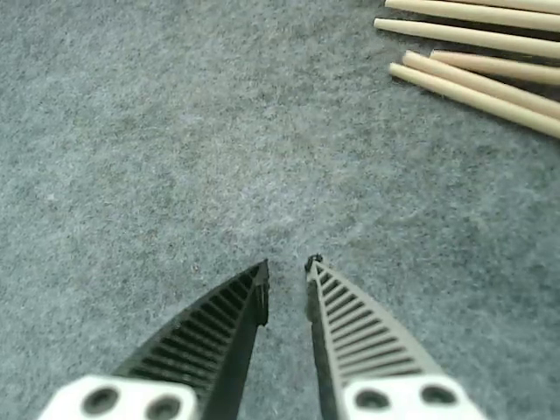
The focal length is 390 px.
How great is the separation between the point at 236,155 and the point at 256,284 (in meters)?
0.084

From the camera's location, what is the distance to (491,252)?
14.1 cm

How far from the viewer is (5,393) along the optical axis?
188mm

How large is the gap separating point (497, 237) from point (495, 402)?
0.179ft

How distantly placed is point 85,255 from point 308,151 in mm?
123

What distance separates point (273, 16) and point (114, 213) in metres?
0.131

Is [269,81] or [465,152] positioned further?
[269,81]

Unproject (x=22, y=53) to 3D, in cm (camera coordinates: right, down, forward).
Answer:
(-17.6, -10.6, 26.9)

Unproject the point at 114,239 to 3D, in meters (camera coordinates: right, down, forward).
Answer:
(-0.082, 0.015, 0.197)

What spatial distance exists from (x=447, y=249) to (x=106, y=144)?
18.0 centimetres

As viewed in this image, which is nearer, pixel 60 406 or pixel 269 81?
pixel 60 406

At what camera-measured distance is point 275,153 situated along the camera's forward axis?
181 mm

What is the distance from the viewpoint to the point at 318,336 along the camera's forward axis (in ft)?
0.332

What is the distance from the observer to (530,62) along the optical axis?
0.516ft

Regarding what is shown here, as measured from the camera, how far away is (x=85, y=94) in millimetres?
236

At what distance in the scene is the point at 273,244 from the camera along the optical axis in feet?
0.552

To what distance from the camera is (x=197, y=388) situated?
77 mm

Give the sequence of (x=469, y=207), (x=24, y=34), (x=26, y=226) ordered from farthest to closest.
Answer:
(x=24, y=34)
(x=26, y=226)
(x=469, y=207)

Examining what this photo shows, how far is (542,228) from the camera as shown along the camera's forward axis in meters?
0.138

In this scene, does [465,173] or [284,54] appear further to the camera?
[284,54]

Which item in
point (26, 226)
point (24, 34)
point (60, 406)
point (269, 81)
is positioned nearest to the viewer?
point (60, 406)

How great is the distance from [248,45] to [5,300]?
0.603 ft

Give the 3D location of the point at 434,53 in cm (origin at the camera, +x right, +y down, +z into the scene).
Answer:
(6.5, -6.5, 16.6)
